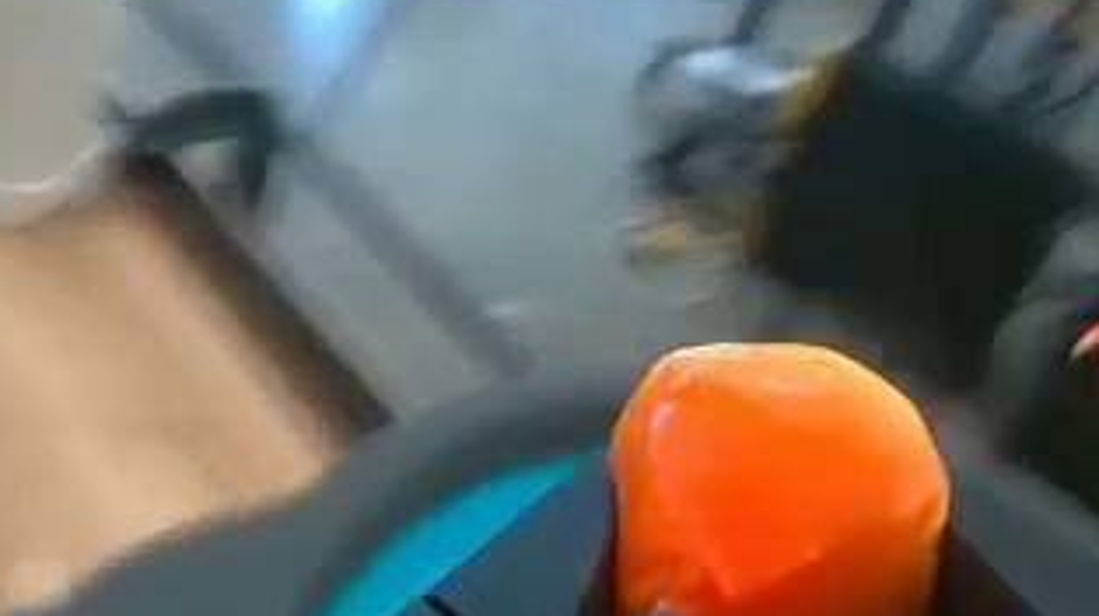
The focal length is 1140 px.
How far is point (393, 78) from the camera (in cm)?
276.7
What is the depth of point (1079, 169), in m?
2.283
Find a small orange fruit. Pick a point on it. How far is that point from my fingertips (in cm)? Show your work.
Where the fingertips would meet: pixel (787, 501), depth: about 10.9 cm
Small orange fruit: pixel (775, 523), depth: about 8.6 cm
Ahead = object depth - fingertip depth = 8.6 - 10.9 = -2.3 cm
Right of the fingertips: about -0.3 cm
Down from the fingertips: about -0.2 cm
Straight-line distance = sqrt(ahead^2 + right^2 + down^2) = sqrt((-2.3)^2 + (-0.3)^2 + (-0.2)^2) = 2.3 cm
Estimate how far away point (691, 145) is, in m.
3.062
